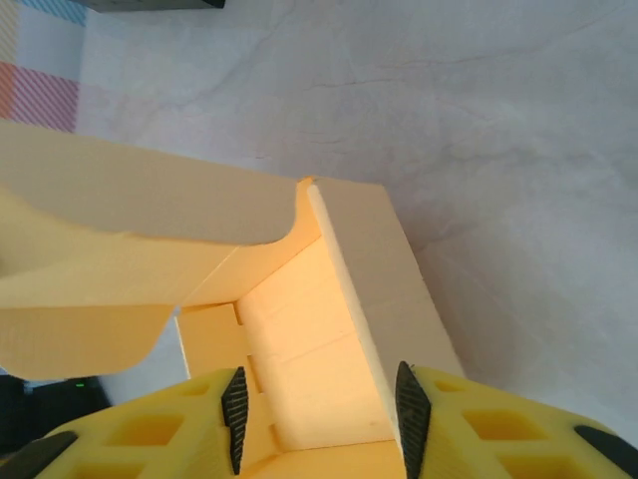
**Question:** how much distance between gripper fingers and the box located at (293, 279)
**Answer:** Approx. 12.5 centimeters

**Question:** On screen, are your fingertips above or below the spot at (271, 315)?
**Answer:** Below

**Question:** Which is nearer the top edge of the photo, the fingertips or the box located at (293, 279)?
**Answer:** The box located at (293, 279)

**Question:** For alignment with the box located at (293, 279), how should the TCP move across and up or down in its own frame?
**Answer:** Left by 1.4 centimeters, then down by 4.2 centimeters

